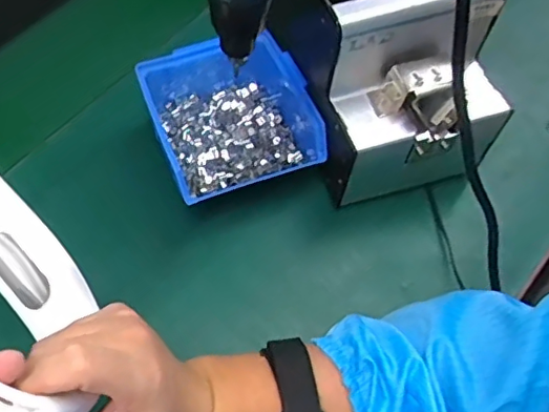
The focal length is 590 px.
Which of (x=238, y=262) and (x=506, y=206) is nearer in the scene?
(x=238, y=262)

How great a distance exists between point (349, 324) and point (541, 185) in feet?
0.914

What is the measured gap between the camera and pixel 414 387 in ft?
1.151

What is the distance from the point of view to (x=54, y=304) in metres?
0.355

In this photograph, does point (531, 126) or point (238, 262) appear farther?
point (531, 126)

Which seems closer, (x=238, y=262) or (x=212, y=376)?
(x=212, y=376)

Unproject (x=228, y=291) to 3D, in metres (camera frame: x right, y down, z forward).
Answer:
(-0.038, 0.068, 0.468)

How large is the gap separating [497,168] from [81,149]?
0.376 m

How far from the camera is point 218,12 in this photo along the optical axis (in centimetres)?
30.6

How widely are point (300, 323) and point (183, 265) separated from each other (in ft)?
0.345

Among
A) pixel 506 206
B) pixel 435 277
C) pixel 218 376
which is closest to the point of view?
pixel 218 376

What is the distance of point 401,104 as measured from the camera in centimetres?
45.2

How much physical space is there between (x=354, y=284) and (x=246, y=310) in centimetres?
8.9

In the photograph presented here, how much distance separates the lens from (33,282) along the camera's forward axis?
0.356 metres

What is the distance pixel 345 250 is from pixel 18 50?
1.192ft

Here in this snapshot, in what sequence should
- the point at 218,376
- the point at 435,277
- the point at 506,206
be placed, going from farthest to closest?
the point at 506,206 → the point at 435,277 → the point at 218,376

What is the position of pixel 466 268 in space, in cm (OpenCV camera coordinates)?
(14.5, 4.9, 48.3)

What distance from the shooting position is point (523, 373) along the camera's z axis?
1.143ft

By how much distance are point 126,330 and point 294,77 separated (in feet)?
0.936

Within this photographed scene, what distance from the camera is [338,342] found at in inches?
14.78

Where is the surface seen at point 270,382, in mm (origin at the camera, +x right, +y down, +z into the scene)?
(-4, 105, 351)

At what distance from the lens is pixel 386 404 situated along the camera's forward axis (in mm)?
349

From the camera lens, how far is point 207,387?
344mm
